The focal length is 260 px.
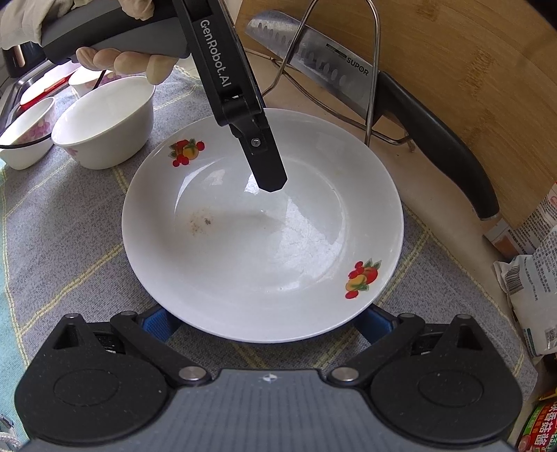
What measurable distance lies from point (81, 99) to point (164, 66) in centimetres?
15.1

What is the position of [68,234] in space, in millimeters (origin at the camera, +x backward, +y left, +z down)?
(-169, 168, -4)

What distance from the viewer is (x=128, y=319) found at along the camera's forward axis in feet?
0.269

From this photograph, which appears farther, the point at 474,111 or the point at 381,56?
the point at 381,56

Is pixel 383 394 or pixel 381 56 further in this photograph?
pixel 381 56

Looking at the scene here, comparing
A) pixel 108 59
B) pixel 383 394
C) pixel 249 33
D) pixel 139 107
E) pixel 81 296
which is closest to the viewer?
pixel 383 394

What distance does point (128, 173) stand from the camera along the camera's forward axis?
203 millimetres

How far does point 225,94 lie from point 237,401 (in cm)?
10.6

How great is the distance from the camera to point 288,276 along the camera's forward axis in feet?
0.515

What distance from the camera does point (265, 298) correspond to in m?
0.146

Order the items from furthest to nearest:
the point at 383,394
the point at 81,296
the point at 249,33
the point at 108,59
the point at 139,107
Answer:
1. the point at 249,33
2. the point at 139,107
3. the point at 81,296
4. the point at 108,59
5. the point at 383,394

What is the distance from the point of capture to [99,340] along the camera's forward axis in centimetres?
7.4

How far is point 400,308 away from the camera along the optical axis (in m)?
0.153

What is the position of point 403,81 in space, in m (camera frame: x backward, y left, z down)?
(-0.152, -0.102, -0.120)

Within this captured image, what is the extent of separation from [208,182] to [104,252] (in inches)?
3.81

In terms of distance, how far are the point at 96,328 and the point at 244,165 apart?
0.160m

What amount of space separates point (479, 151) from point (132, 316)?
231 mm

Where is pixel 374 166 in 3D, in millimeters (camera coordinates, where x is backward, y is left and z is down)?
(-172, -75, -52)

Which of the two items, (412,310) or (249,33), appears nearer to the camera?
(412,310)

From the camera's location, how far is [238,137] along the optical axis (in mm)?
122

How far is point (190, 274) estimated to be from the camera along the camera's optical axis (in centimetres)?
15.0

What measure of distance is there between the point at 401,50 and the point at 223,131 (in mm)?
160

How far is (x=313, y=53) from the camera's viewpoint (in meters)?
0.184
